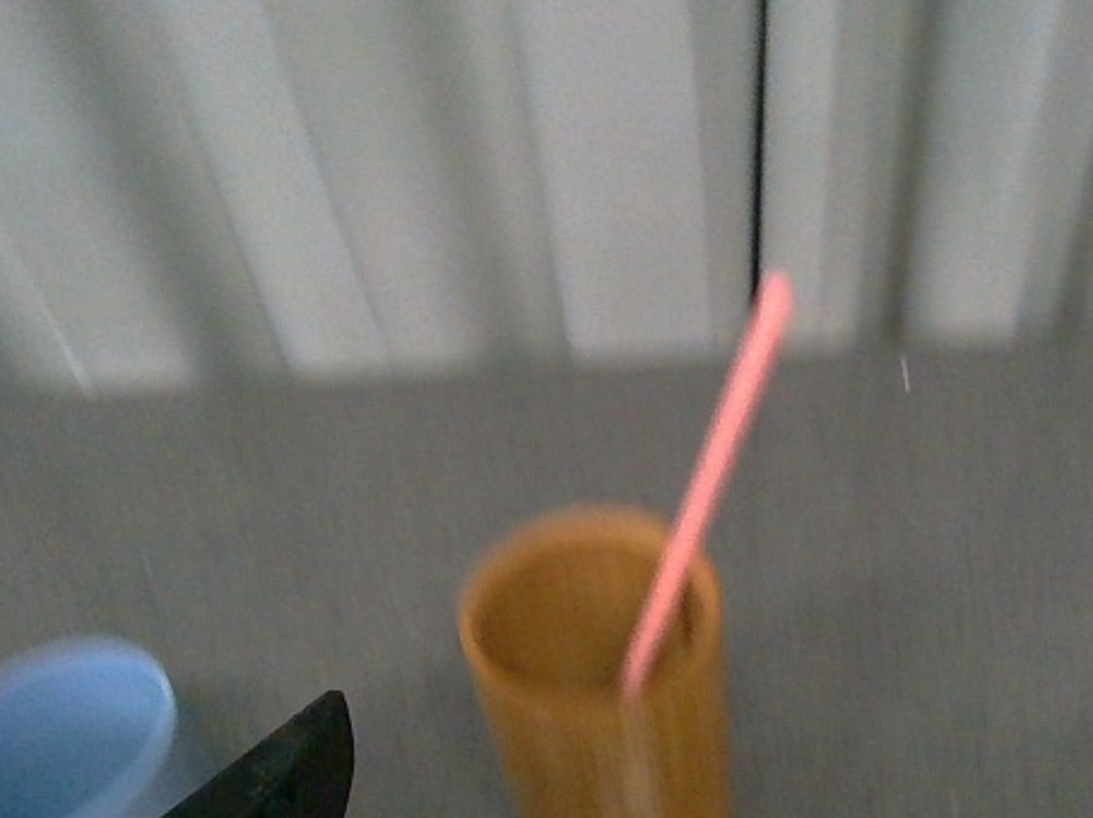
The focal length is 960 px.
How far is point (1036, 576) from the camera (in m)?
0.429
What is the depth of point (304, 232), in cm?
60.0
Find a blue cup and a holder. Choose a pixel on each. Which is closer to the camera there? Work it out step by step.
Blue cup: pixel (37, 768), depth ≈ 33.2 cm
Holder: pixel (605, 759), depth ≈ 27.2 cm
Depths: 27.2 < 33.2
Closer: holder
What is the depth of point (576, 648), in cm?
31.5
